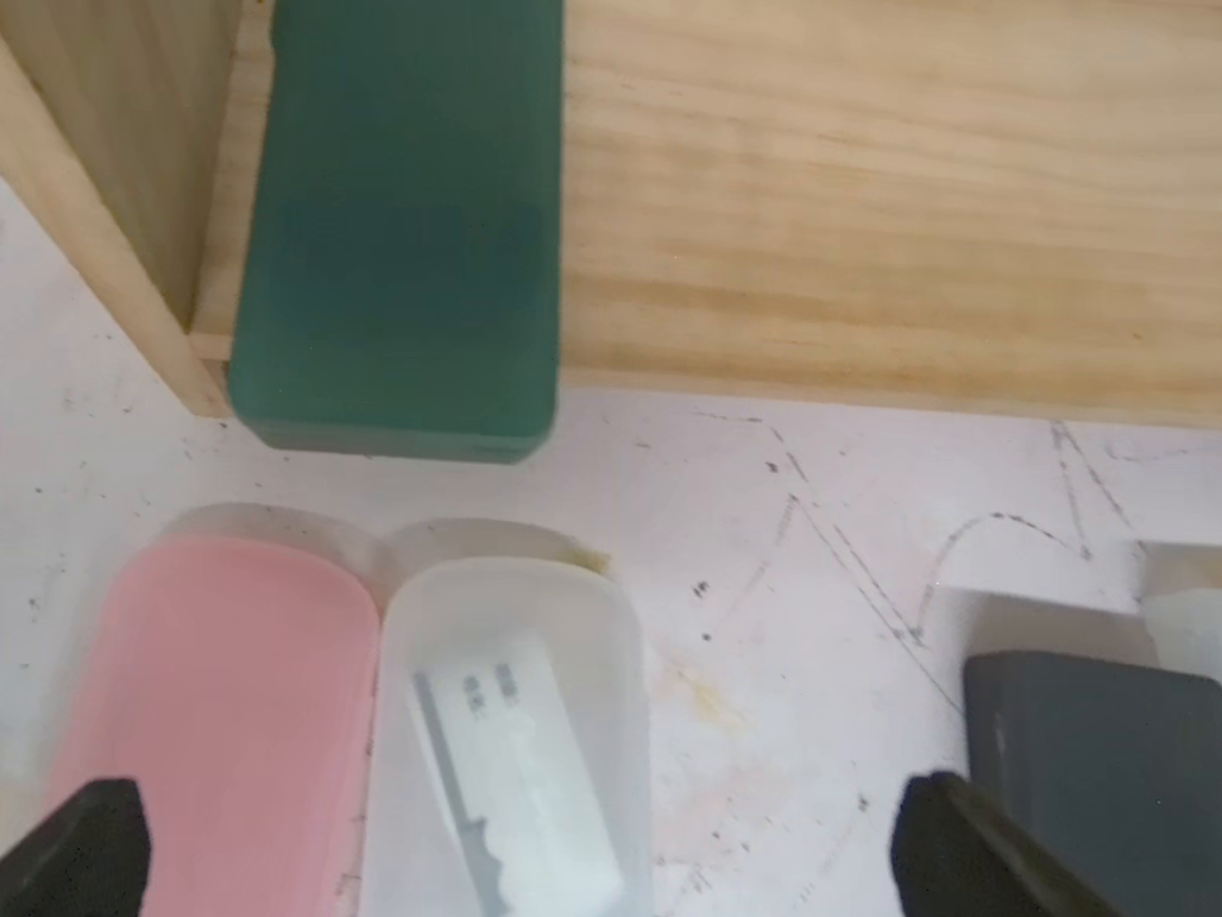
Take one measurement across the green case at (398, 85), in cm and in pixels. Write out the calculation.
Physical span ≈ 6.6 cm
Edge pixels: (275, 70), (560, 106)
Span in the image = sqrt((560 - 275)^2 + (106 - 70)^2) = 287 px
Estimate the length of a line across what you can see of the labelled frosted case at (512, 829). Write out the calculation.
Physical span ≈ 7.4 cm
Edge pixels: (368, 828), (649, 831)
Span in the image = sqrt((649 - 368)^2 + (831 - 828)^2) = 281 px
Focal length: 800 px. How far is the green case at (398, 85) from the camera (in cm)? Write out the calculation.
Depth = focal length * physical span / span in the image = 800 * 6.6 / 287 = 18.4 cm
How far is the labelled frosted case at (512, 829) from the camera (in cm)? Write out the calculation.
Depth = focal length * physical span / span in the image = 800 * 7.4 / 281 = 21.1 cm
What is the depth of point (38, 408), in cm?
24.1
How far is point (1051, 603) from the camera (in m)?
0.27
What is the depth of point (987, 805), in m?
0.09
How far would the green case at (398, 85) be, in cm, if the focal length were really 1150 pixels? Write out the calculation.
Depth = focal length * physical span / span in the image = 1150 * 6.6 / 287 = 26.4 cm
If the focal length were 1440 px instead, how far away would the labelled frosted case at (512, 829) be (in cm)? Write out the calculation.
Depth = focal length * physical span / span in the image = 1440 * 7.4 / 281 = 37.9 cm
